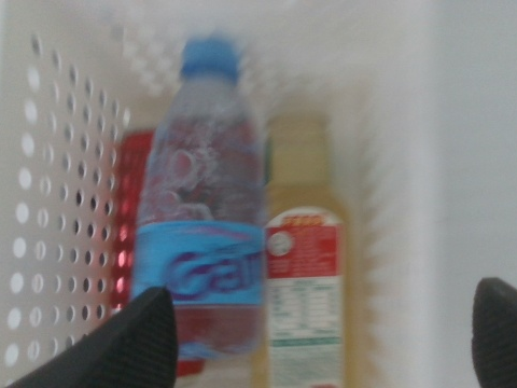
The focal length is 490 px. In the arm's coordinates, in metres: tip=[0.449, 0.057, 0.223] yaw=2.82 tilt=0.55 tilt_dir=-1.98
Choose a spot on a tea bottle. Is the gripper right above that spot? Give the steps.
Tea bottle: at (307, 268)
Where the gripper would land: (306, 302)
Error right in the picture: about 0.001 m
Error up in the picture: about 0.017 m
Picture right, in the arm's axes = (cos(yaw), sin(yaw)) = (cos(2.82), sin(2.82)) = (-0.949, 0.316)
Picture up, in the arm's axes = (-sin(yaw), cos(yaw)) = (-0.316, -0.949)
Move = error right * picture right + error up * picture up = 0.001 * (-0.949, 0.316) + 0.017 * (-0.316, -0.949) = (-0.006, -0.016) m
Goal = tip + move = (0.449, 0.057) + (-0.006, -0.016) = (0.443, 0.041) m
Length of the move = sqrt((-0.006)^2 + (-0.016)^2) = 0.017 m
Lined up (within 0.02 m)? 0.017 < 0.02, so yes
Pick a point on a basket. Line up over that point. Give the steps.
Basket: at (28, 216)
Where the gripper would land: (306, 302)
Error right in the picture: about -0.125 m
Error up in the picture: about 0.044 m
Picture right, in the arm's axes = (cos(yaw), sin(yaw)) = (cos(2.82), sin(2.82)) = (-0.949, 0.316)
Picture up, in the arm's axes = (-sin(yaw), cos(yaw)) = (-0.316, -0.949)
Move = error right * picture right + error up * picture up = -0.125 * (-0.949, 0.316) + 0.044 * (-0.316, -0.949) = (0.105, -0.081) m
Goal = tip + move = (0.449, 0.057) + (0.105, -0.081) = (0.554, -0.024) m
Length of the move = sqrt(0.105^2 + (-0.081)^2) = 0.133 m
Already lined up (within 0.02 m)? 0.133 >= 0.02, so no
